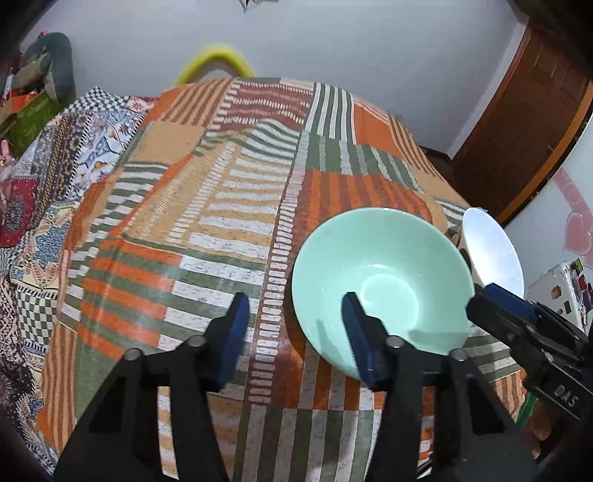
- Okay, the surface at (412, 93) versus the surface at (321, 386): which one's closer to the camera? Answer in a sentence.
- For the surface at (412, 93) versus the surface at (321, 386), closer to the camera is the surface at (321, 386).
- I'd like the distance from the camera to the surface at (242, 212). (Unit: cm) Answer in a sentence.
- Relative to the camera, the surface at (242, 212) sits at a depth of 22.6 centimeters.
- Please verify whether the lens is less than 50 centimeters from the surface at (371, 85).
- No.
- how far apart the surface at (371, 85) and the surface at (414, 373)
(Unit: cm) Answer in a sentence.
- Measured in 3D, the distance from the surface at (371, 85) to the surface at (414, 373) is 158.4 centimeters.
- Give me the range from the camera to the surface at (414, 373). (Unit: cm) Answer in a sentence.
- The photo places the surface at (414, 373) at a depth of 5.5 centimeters.
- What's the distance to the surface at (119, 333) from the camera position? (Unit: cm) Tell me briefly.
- The depth of the surface at (119, 333) is 13.5 centimeters.
